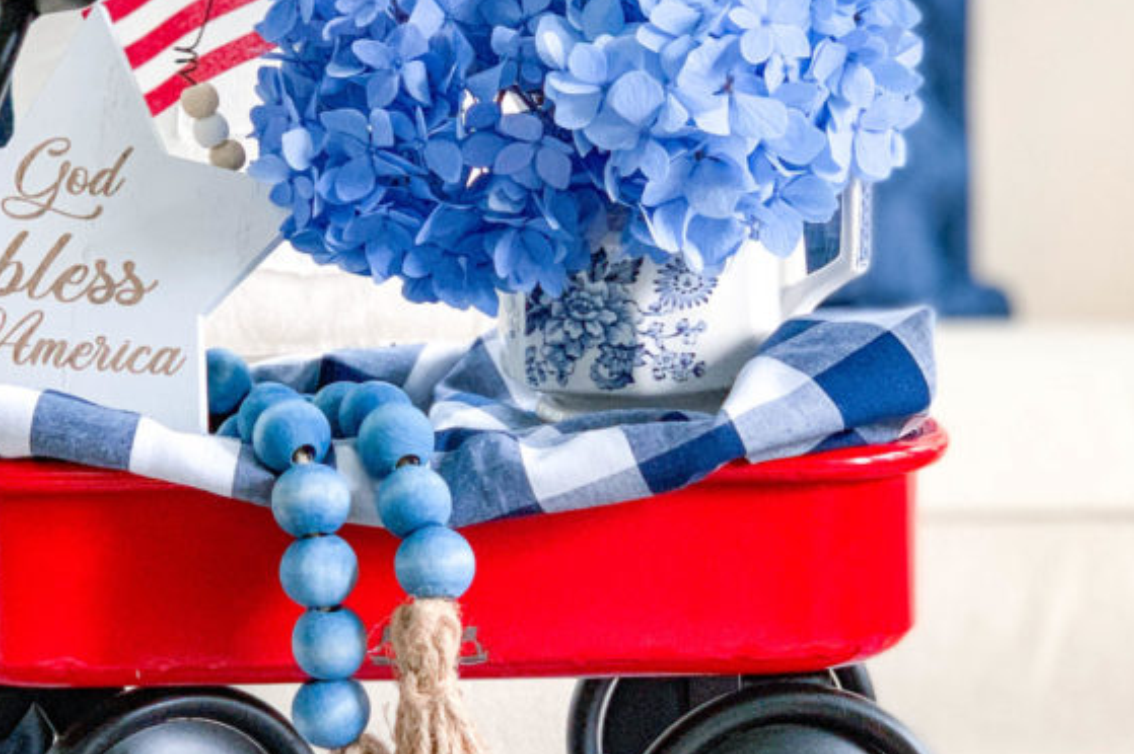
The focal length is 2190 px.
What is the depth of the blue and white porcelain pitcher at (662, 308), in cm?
90.2
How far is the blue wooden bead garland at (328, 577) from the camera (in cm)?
81.0
